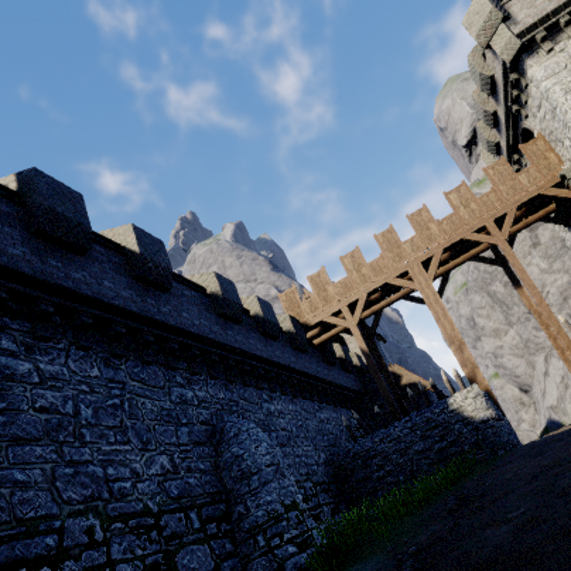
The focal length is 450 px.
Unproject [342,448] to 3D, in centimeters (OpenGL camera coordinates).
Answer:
(296, -835, -2194)

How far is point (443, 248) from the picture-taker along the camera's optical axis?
842 inches

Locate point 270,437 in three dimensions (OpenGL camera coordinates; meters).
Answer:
(-0.50, -5.72, -16.45)

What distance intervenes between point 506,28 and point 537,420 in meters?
50.3

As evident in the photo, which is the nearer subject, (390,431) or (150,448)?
(150,448)

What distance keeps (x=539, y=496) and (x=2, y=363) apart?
1039cm

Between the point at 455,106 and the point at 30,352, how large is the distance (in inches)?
3197

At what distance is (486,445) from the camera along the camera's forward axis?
16.7 m

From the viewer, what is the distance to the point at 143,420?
1159 centimetres

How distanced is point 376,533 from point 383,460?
7.97m

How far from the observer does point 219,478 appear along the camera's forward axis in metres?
12.7

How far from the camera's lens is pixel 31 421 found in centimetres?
912

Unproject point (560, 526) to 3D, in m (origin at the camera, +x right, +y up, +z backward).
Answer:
(3.67, -3.21, -5.25)

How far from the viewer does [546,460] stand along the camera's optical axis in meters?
9.84

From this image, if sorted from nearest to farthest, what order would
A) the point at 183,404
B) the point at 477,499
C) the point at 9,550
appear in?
the point at 9,550, the point at 477,499, the point at 183,404

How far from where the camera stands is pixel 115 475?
988 centimetres

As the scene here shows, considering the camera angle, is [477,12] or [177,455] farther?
[477,12]

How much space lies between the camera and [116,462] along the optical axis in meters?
10.1

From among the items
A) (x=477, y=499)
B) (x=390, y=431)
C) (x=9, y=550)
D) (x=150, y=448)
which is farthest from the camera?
(x=390, y=431)

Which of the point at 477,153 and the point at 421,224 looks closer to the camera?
the point at 421,224

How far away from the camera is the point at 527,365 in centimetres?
5101

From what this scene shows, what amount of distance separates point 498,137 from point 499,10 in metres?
7.75

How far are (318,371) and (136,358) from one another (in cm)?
1270
